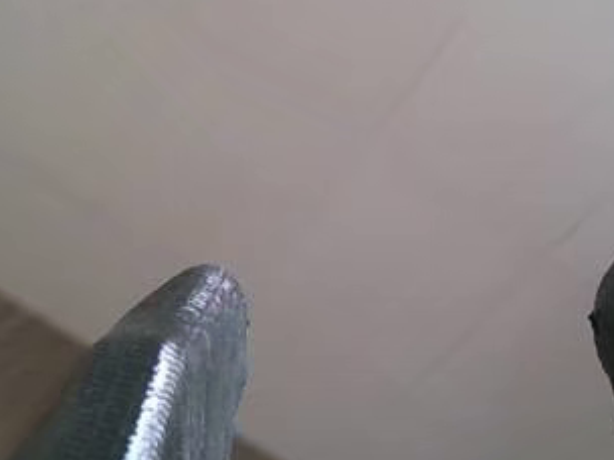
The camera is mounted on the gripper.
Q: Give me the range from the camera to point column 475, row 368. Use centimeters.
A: Approximately 84.6 cm.
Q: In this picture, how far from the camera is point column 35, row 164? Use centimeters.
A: Approximately 88.8 cm.
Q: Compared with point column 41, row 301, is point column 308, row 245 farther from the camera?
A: No.
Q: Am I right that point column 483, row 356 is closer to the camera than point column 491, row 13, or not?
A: No.
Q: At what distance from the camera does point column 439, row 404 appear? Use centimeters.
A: Approximately 88.7 cm.
